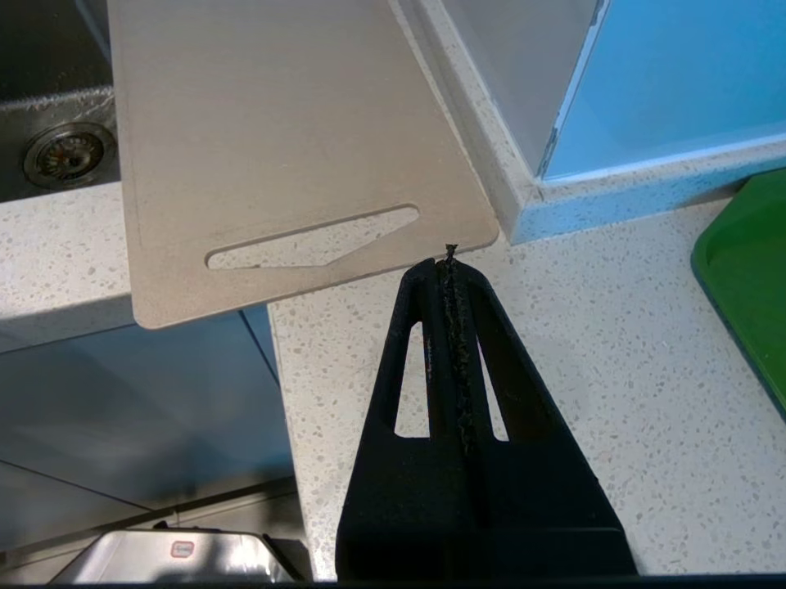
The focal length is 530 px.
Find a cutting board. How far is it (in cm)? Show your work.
Pixel: (286, 137)
Edge pixels: (121, 165), (452, 133)
Size in the image = sqrt((452 - 121)^2 + (165 - 133)^2) = 333 px
Real size: about 26.5 cm
Distance = focal length * real size / size in the image = 530 * 26.5 / 333 = 42.2 cm
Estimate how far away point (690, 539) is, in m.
0.290
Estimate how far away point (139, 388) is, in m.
0.513
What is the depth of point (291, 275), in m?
0.371
